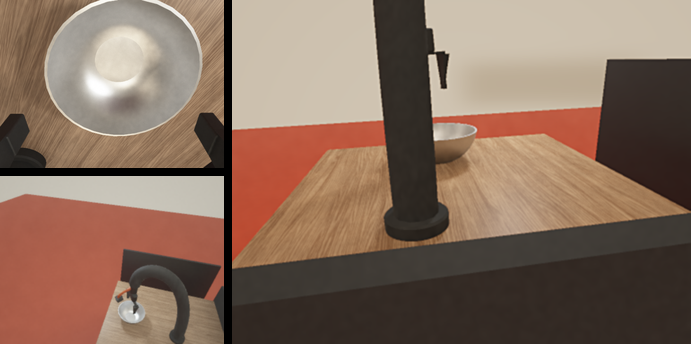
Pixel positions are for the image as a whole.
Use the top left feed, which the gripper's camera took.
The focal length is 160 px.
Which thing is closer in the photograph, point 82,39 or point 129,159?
point 82,39

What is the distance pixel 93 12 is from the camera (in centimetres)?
16.9

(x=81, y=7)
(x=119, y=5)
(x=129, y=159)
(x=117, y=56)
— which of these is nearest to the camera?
(x=119, y=5)

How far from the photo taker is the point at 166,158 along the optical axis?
0.377 metres

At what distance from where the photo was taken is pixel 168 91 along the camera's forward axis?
0.234 meters

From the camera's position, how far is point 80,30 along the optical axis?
7.57 inches

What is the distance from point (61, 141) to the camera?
1.082ft

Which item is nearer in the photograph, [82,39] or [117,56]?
[82,39]

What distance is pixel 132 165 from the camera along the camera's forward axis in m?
0.384

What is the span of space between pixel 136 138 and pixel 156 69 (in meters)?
0.164

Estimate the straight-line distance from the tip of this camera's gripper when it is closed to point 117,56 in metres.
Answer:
0.148

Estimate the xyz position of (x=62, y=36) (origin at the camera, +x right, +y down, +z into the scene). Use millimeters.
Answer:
(-52, -50, 172)

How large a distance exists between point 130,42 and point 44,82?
0.146 meters

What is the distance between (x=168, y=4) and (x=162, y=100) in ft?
0.420

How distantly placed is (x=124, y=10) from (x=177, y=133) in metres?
0.268

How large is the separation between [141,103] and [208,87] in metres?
0.123

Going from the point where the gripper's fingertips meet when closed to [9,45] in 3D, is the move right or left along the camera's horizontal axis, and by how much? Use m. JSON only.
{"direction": "left", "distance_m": 0.140}

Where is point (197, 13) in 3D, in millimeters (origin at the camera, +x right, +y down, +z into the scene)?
(113, -93, 217)

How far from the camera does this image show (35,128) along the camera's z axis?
308 millimetres

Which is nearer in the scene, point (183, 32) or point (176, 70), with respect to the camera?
point (183, 32)

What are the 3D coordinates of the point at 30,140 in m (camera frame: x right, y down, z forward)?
(-0.160, 0.110, 0.322)

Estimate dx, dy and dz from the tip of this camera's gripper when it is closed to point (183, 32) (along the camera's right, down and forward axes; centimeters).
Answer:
(7.7, -7.9, 7.0)

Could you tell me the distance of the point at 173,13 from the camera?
0.504 feet

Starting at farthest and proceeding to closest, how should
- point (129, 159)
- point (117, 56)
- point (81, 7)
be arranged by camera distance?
point (129, 159) > point (117, 56) > point (81, 7)

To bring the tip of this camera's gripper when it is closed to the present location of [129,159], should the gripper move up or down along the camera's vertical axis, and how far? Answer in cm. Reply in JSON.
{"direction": "down", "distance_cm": 14.7}

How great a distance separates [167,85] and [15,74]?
0.226 m

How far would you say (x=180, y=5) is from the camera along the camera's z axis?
8.30 inches
